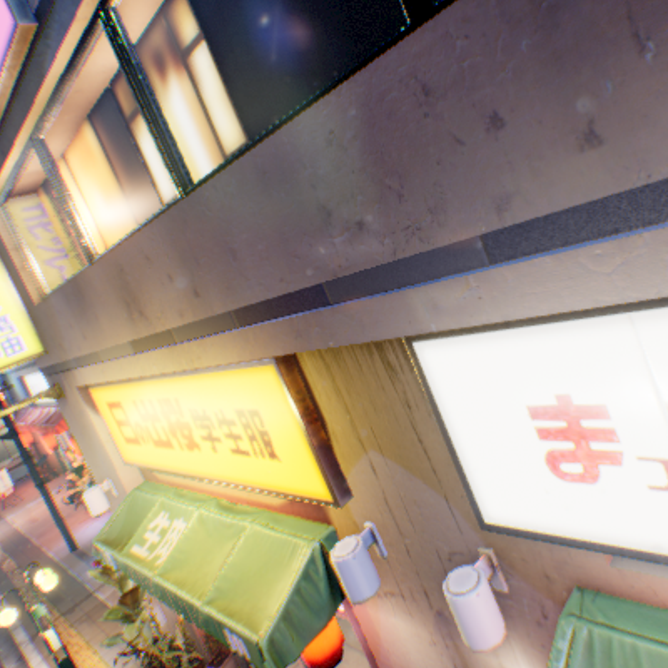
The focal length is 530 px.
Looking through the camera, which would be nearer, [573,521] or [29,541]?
[573,521]

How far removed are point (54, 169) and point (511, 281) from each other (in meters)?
5.91

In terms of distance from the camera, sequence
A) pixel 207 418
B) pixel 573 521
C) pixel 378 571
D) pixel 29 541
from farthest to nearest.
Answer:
pixel 29 541, pixel 207 418, pixel 378 571, pixel 573 521

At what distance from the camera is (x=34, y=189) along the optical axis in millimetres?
8544

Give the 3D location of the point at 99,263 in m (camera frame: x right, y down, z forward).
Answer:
(-2.49, -0.81, 6.10)

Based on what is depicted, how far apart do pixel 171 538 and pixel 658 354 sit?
6.74 metres

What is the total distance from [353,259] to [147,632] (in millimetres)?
9107

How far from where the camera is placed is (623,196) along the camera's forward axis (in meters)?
1.82

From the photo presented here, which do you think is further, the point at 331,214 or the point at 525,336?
the point at 331,214

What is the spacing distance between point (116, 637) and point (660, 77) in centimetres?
1176

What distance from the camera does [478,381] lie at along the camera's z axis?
2.93 meters

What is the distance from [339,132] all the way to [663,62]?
159 centimetres

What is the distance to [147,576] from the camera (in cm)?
701

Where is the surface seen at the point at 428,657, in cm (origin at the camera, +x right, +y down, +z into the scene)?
(88, 284, 504)

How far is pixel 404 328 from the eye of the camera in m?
3.01

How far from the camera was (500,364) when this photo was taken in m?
2.76

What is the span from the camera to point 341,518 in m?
5.14

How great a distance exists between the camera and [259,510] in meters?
6.37

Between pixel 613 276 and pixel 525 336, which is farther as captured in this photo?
pixel 525 336

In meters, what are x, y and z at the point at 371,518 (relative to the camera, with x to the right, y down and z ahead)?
(0.36, 1.54, 4.74)

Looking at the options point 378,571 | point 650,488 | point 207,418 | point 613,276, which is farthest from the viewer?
point 207,418

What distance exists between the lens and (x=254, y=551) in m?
5.83

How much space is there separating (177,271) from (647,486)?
3.88 meters
